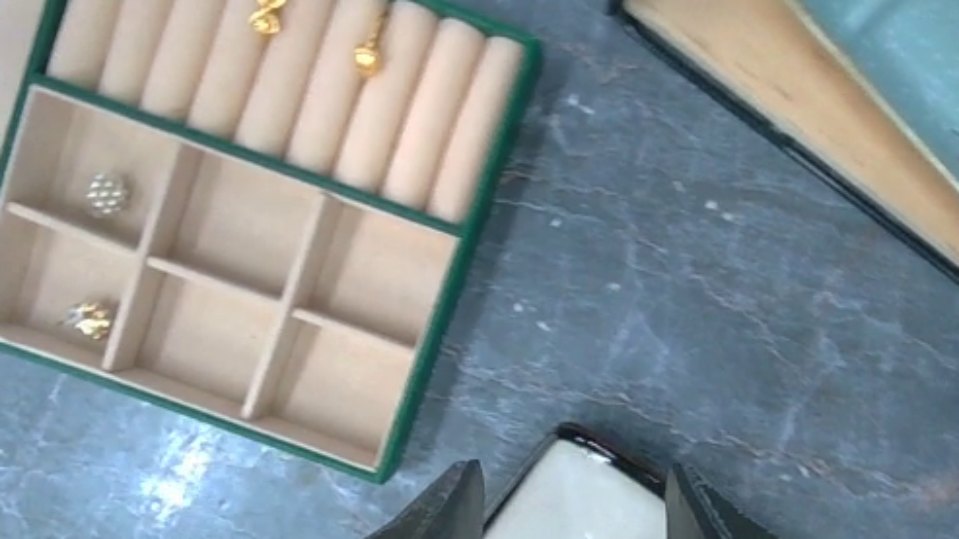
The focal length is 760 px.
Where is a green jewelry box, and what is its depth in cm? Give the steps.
Location: (269, 300)
Edges: (19, 99), (469, 260)
Size in pixels = √((469 - 19)² + (260 - 99)²) = 478 px
Real size ≈ 15.1 cm
Depth = focal length × real size / size in pixels = 760 × 15.1 / 478 = 24.0 cm
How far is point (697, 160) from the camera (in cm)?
26.9
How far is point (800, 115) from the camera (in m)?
0.25
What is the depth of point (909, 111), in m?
0.23
